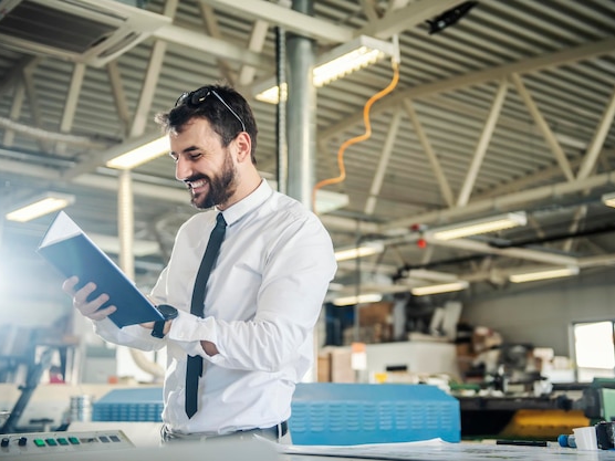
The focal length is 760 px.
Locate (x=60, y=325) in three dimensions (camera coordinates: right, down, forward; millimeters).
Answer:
(-4882, 1879, 15149)

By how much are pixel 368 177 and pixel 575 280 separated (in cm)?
668

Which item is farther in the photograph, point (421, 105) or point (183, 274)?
point (421, 105)

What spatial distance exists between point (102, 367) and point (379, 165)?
379cm

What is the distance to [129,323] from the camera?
159 cm

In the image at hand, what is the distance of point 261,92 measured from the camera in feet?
17.3

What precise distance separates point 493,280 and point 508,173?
365 centimetres

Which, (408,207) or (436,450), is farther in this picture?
(408,207)

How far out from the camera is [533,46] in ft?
24.3

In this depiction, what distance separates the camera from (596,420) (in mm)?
4800

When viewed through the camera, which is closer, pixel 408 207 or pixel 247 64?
pixel 247 64

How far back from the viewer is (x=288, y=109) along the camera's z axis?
4.80 m

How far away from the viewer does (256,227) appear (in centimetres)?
187

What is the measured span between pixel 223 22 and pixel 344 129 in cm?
242

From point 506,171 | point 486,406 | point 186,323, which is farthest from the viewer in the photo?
point 506,171

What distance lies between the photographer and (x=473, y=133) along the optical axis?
9670mm

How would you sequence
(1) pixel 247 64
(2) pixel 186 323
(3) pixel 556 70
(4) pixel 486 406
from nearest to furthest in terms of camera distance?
(2) pixel 186 323
(1) pixel 247 64
(4) pixel 486 406
(3) pixel 556 70

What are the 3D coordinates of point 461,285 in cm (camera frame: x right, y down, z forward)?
(302, 108, 1482)

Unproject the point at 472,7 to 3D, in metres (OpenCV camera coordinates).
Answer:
(1.44, -1.95, 6.60)

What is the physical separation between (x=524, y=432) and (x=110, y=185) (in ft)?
17.7

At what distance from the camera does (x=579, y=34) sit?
7.16 m

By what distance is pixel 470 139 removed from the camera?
990cm

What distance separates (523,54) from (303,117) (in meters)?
3.76
